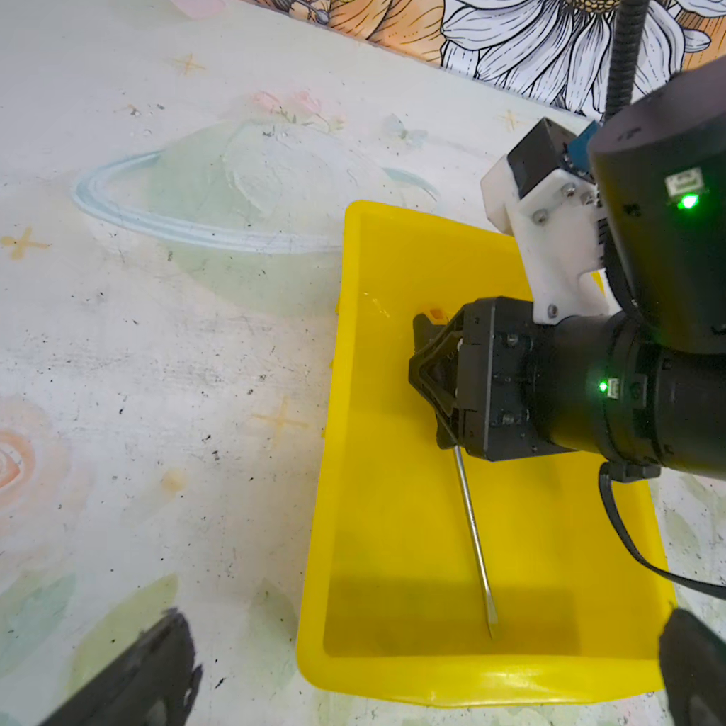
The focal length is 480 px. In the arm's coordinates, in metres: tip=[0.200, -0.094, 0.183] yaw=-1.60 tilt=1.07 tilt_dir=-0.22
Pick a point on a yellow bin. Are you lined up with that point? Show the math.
Yellow bin: at (392, 638)
Spot straight below the gripper: (340, 674)
Error right in the image ≈ 0.037 m
Error up in the image ≈ 0.018 m
Image right, in the arm's axes = (cos(yaw), sin(yaw)) = (cos(-1.60), sin(-1.60)) = (-0.029, -1.000)
Image up, in the arm's axes = (-sin(yaw), cos(yaw)) = (1.000, -0.029)
Move = error right × image right + error up × image up = 0.037 × (-0.029, -1.000) + 0.018 × (1.000, -0.029) = (0.017, -0.038) m
New position = tip + move = (0.200, -0.094) + (0.017, -0.038) = (0.217, -0.132) m
Length of the move = √(0.017² + (-0.038)²) = 0.042 m
Lined up (within 0.02 m)? 0.042 ≥ 0.02, so no
